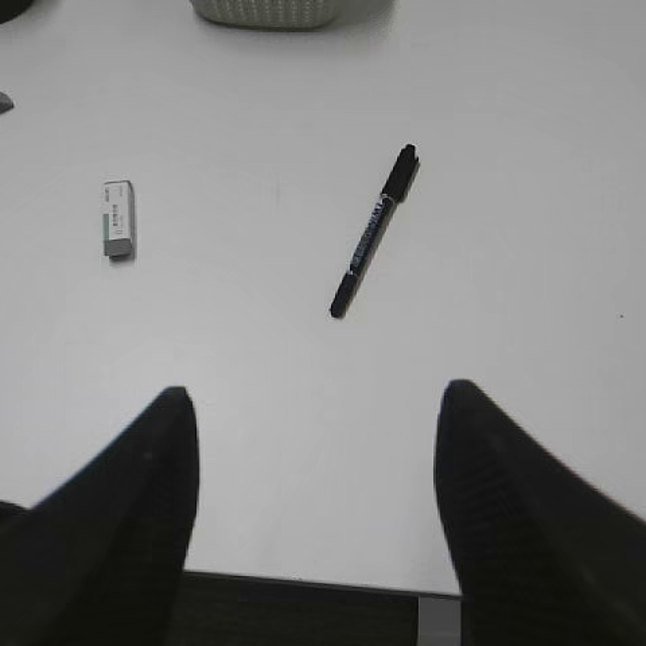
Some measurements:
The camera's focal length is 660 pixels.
**How far do I need to slide sideways to line up with the pen near (395, 191)?
(a) left: 52mm
(b) right: 52mm**
b

**In gripper-forward terms, how far away is the pen near (395, 191) from the tips?
(a) 304mm
(b) 192mm**
a

